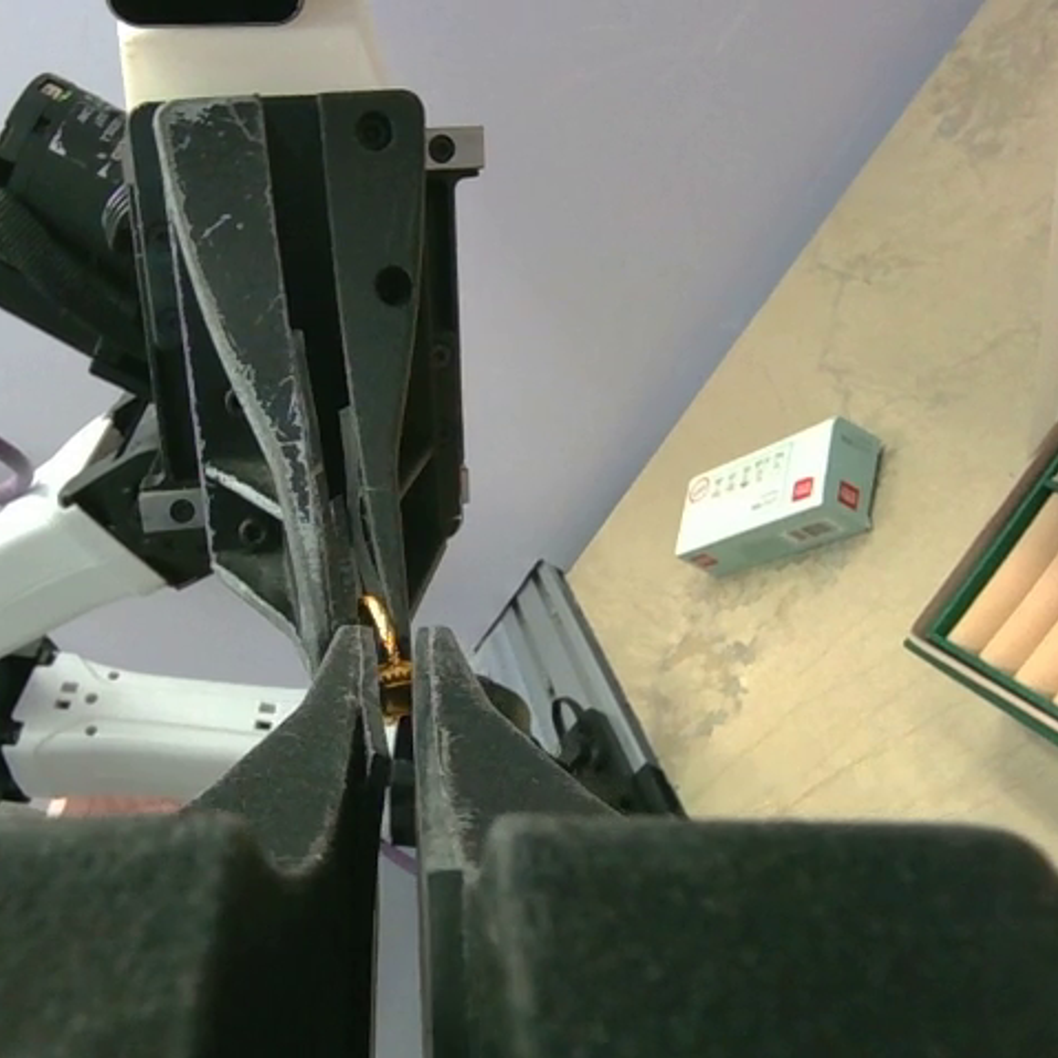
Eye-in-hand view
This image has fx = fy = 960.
the small white carton tip-to-tip length (inches): 4.6
estimated width of the small white carton (inches): 2.4
the small white carton camera distance (inches): 19.8
